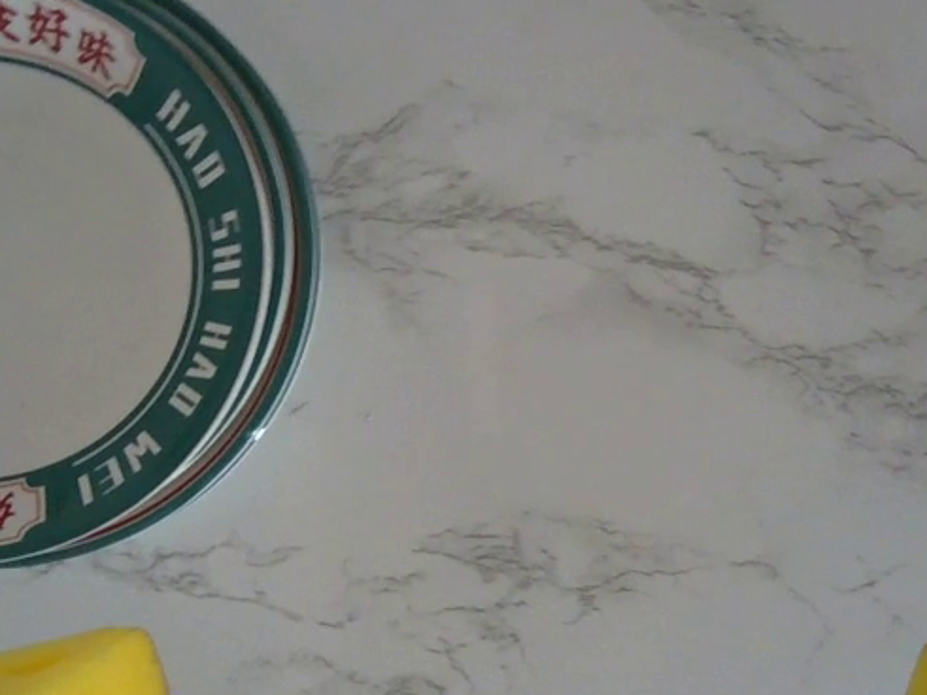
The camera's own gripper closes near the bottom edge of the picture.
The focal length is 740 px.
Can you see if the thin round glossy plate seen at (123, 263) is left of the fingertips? yep
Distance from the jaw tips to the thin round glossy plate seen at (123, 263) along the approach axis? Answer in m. The axial distance from the jaws to the thin round glossy plate seen at (123, 263) is 0.166 m.
